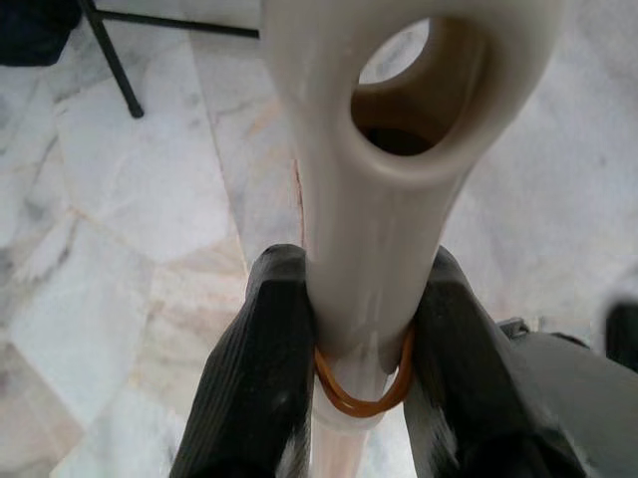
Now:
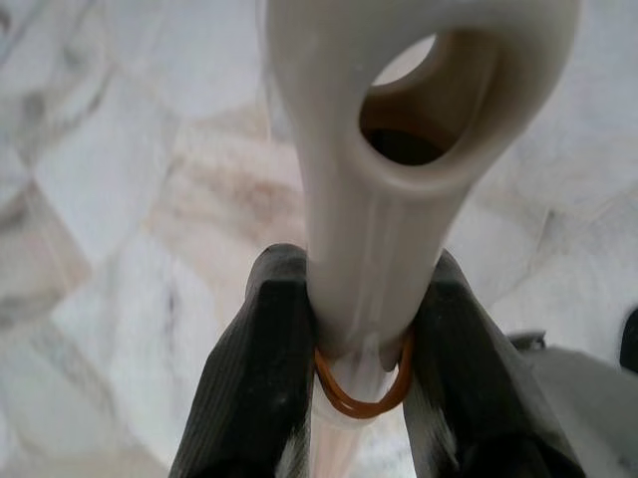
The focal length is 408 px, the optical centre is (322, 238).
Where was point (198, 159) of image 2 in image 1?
[180, 300]
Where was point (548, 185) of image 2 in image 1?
[537, 288]
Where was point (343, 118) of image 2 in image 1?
moved
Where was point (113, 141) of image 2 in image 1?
[87, 292]
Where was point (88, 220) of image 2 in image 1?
[69, 379]
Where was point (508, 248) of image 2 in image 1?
hidden
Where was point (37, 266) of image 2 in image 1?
[16, 439]
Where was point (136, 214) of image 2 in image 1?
[121, 366]
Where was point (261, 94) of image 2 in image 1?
[236, 225]
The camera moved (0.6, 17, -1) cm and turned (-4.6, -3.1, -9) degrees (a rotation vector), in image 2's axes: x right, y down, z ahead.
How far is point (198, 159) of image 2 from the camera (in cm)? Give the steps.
In image 1: (180, 300)
Lens distortion: small
Corrected for the turn = (180, 300) rotated by (4.6, 3.1, 9) degrees = (200, 246)
Disparity in y = 246 - 159 = 87 px
Pixels from centre = 246 - 238 = 8 px
Depth = (focal length × move down - pixels from centre × move ahead) / disparity = (408 × 17 - 8 × (-1)) / 87 = (6936 - (-8)) / 87 = 6944 / 87 = 79.8 cm
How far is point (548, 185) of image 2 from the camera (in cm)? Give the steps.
In image 1: (537, 288)
Lens distortion: small
Corrected for the turn = (537, 288) rotated by (4.6, 3.1, 9) degrees = (555, 291)
Disparity in y = 291 - 185 = 106 px
Pixels from centre = 291 - 238 = 53 px
Depth = (focal length × move down - pixels from centre × move ahead) / disparity = (408 × 17 - 53 × (-1)) / 106 = (6936 - (-53)) / 106 = 6989 / 106 = 65.9 cm
